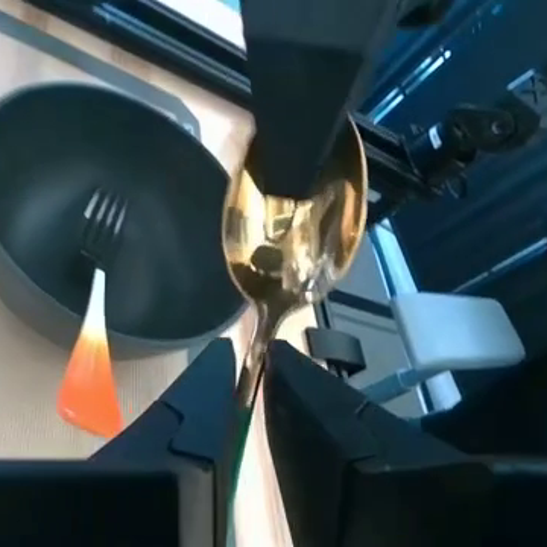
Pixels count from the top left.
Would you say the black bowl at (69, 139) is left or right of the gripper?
left

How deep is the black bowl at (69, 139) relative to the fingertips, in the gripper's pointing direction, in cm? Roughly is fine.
19 cm

